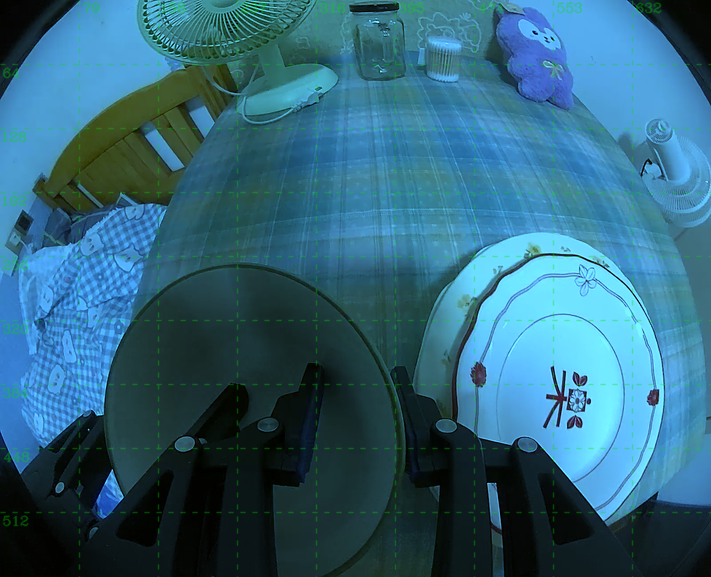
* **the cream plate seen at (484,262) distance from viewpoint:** 15 cm
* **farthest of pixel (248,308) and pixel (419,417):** pixel (248,308)
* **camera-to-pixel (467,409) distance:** 11 cm
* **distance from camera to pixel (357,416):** 10 cm
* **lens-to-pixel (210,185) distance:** 27 cm
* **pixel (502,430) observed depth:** 13 cm
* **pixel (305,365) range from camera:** 12 cm
